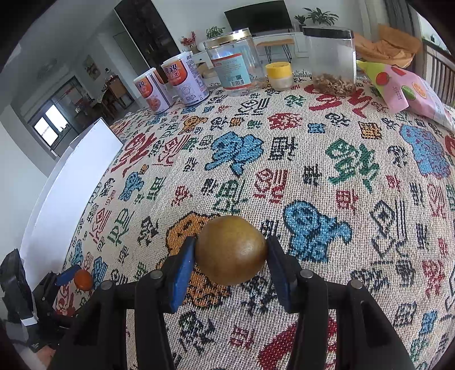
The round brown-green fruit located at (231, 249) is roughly 4.3 cm across.
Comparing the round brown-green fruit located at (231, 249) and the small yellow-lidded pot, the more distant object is the small yellow-lidded pot.
